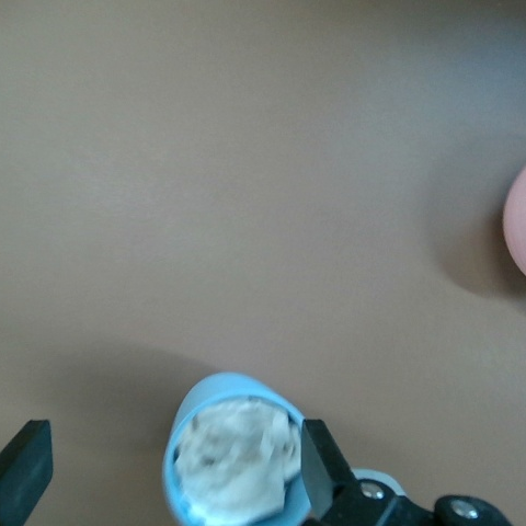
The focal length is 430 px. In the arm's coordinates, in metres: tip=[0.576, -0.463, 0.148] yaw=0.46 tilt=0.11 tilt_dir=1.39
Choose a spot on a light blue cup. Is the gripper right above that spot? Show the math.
Light blue cup: pixel (224, 386)
Where the gripper would land: (177, 351)
Error right in the picture ≈ 0.027 m
Error up in the picture ≈ -0.009 m
Picture right, in the arm's axes = (cos(yaw), sin(yaw)) = (cos(0.46), sin(0.46)) = (0.896, 0.444)
Picture up, in the arm's axes = (-sin(yaw), cos(yaw)) = (-0.444, 0.896)
Move = error right · picture right + error up · picture up = 0.027 · (0.896, 0.444) + (-0.009) · (-0.444, 0.896) = (0.028, 0.004) m
Goal = tip + move = (0.576, -0.463) + (0.028, 0.004) = (0.604, -0.459) m
Length of the move = √(0.028² + 0.004²) = 0.028 m
Lined up (within 0.02 m)? 0.028 ≥ 0.02, so no
